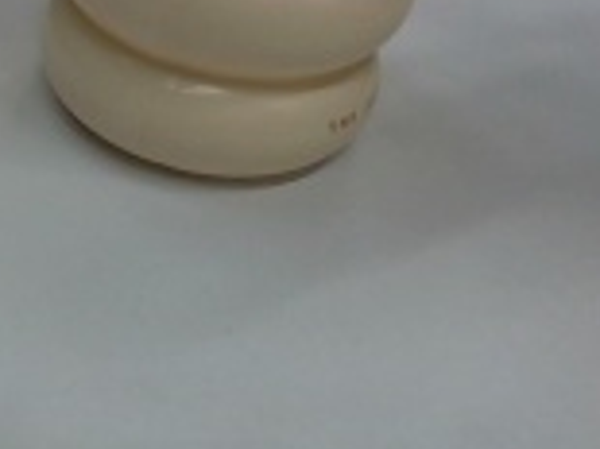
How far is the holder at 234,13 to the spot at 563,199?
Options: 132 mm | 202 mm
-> 132 mm
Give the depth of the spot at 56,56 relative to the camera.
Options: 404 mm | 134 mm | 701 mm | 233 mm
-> 233 mm
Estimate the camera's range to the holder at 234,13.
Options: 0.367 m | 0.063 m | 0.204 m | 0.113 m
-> 0.204 m
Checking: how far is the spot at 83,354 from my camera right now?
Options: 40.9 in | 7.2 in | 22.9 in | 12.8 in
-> 7.2 in
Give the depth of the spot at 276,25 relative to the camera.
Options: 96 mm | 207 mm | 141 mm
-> 207 mm
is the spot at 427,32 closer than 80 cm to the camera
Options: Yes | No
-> Yes
